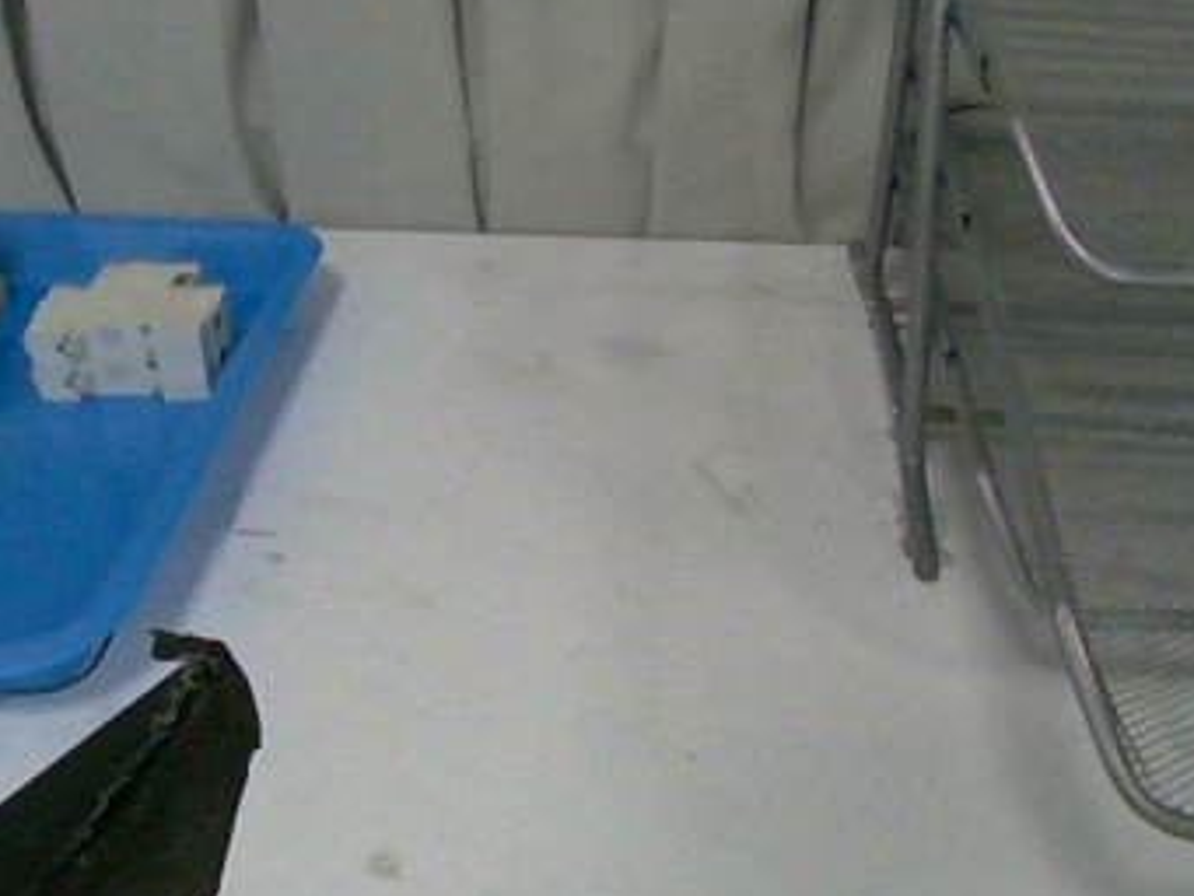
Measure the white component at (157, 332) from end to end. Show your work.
True span: about 8.7 cm
Edges: (26, 332), (229, 332)
Span in the image = 229 - 26 = 203 px
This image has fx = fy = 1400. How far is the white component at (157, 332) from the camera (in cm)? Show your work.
Depth = focal length * true span / span in the image = 1400 * 8.7 / 203 = 60.0 cm
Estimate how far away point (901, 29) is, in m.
0.634
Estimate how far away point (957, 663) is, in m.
0.481
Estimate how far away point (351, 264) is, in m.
0.746
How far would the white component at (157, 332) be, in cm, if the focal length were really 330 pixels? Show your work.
Depth = focal length * true span / span in the image = 330 * 8.7 / 203 = 14.1 cm
